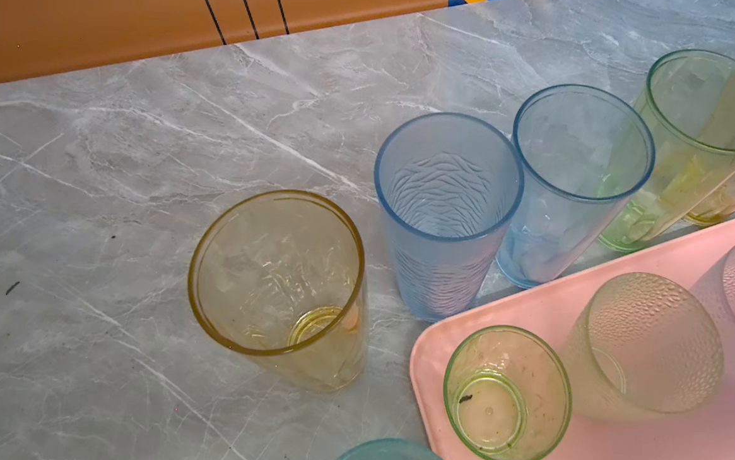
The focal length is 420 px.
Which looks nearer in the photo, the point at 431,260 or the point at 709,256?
the point at 431,260

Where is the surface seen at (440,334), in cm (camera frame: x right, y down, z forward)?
(5.9, 7.8, 32.5)

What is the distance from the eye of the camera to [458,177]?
279 mm

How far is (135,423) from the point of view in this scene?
1.066 ft

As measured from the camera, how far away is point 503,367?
0.298 metres

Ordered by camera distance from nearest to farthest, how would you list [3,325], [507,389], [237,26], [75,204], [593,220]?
1. [593,220]
2. [507,389]
3. [3,325]
4. [75,204]
5. [237,26]

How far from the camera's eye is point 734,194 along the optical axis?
30.3cm

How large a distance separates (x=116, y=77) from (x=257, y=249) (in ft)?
1.141

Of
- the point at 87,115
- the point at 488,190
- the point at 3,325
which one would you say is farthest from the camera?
the point at 87,115

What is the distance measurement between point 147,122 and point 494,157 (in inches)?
14.27

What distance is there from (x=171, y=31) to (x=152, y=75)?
0.060 meters

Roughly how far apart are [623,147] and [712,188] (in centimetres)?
7.4

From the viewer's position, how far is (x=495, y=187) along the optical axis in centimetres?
26.1

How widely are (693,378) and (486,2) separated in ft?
1.533

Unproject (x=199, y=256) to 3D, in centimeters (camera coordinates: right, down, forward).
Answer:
(-7.9, 1.3, 22.5)

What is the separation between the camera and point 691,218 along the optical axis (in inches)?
13.65

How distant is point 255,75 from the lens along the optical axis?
48.9 cm

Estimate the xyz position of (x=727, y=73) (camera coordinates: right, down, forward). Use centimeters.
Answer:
(24.3, -9.9, 25.7)

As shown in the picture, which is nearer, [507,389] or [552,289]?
[507,389]

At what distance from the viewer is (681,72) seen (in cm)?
26.4

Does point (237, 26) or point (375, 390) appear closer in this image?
point (375, 390)

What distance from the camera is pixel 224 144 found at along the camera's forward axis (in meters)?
0.445

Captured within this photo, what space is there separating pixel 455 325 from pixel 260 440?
160 millimetres
